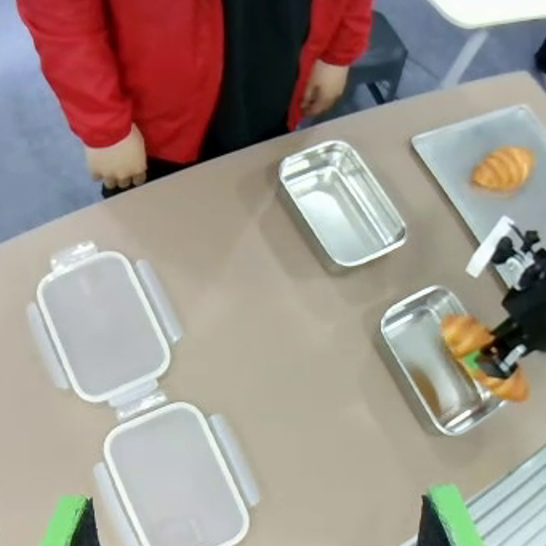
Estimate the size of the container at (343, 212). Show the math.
Physical size ≈ 18.4 cm
Edges: (304, 150), (373, 258)
Size in the image = √((373 - 304)² + (258 - 150)²) = 128 px
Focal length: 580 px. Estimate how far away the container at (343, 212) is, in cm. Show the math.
Depth = focal length × physical size / size in the image = 580 × 18.4 / 128 = 83.4 cm
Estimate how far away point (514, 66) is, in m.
2.28
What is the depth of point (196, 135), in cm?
83.8
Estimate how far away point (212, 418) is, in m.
0.71
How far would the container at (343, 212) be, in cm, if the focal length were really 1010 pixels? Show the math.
Depth = focal length × physical size / size in the image = 1010 × 18.4 / 128 = 145.2 cm
